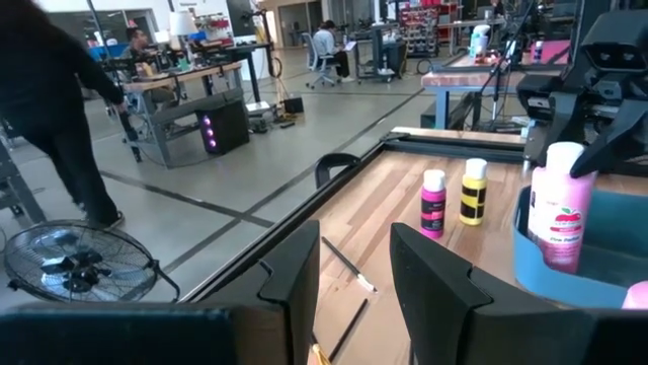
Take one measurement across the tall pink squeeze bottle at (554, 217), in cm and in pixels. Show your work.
Physical size ~ 13.0 cm
Edge pixels: (545, 264), (571, 142)
Size in pixels = sqrt((571 - 545)**2 + (264 - 142)**2) = 125 px
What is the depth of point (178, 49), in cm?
335.0
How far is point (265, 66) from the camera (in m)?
5.226
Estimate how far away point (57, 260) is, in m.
1.217
